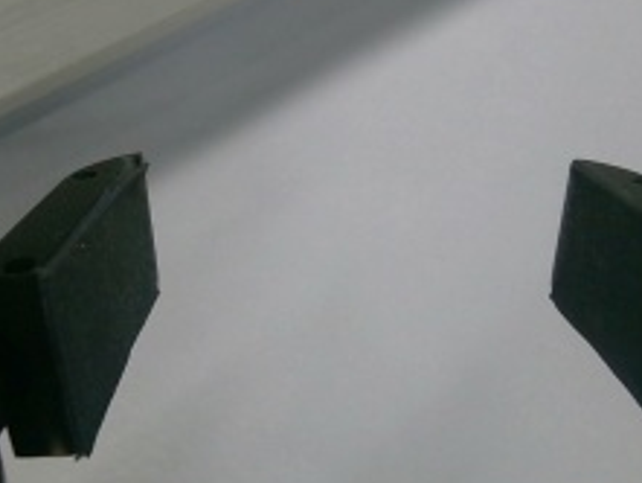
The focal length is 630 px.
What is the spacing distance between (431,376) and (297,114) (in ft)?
0.346

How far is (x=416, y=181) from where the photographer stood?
23.9 centimetres

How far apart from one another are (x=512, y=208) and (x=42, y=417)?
203 millimetres

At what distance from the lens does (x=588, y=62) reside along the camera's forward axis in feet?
0.924

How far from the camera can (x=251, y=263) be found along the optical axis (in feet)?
0.695

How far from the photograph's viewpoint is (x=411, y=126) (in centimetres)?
24.6

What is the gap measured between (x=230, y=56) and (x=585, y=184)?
16.8 cm

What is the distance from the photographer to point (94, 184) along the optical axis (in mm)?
93

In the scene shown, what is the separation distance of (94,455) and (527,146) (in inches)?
7.67

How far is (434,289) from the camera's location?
0.741ft

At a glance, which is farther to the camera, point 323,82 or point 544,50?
point 544,50

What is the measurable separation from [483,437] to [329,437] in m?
0.053

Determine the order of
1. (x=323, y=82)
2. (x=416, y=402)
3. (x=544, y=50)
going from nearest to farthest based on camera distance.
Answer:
1. (x=416, y=402)
2. (x=323, y=82)
3. (x=544, y=50)

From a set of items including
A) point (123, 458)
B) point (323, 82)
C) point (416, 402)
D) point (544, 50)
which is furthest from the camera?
point (544, 50)

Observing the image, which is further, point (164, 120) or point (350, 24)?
point (350, 24)

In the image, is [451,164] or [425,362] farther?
[451,164]

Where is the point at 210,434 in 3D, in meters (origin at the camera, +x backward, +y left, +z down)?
(-0.191, 0.033, 0.058)

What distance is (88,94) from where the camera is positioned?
21.6 centimetres

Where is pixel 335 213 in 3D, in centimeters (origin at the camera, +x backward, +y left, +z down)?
(-22.6, -0.5, -1.0)

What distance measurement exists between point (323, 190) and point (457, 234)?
5.3cm

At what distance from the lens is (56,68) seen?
0.203 metres

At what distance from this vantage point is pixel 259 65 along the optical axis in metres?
0.238

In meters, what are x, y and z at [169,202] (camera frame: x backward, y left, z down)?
(-0.212, 0.051, -0.013)
